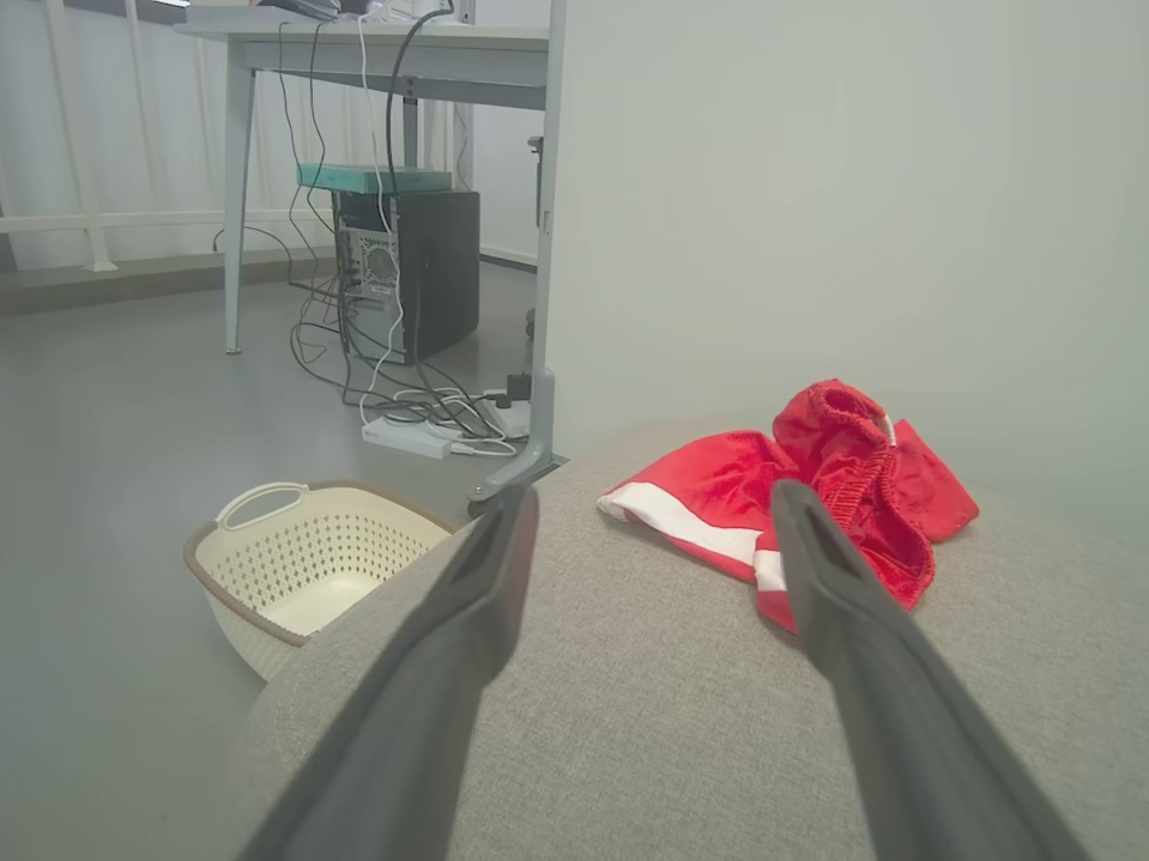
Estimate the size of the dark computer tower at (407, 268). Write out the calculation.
Actual size ≈ 41.9 cm
Opposite edges: (406, 193), (408, 344)
Size in pixels = √((408 - 406)² + (344 - 193)²) = 151 px
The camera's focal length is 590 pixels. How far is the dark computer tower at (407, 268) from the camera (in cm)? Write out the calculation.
Distance = focal length × actual size / size in pixels = 590 × 41.9 / 151 = 163.7 cm
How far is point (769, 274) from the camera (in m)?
0.847
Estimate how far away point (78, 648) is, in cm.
68.6
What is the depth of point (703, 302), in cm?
90.6
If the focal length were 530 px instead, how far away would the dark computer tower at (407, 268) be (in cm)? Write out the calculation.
Distance = focal length × actual size / size in pixels = 530 × 41.9 / 151 = 147.1 cm
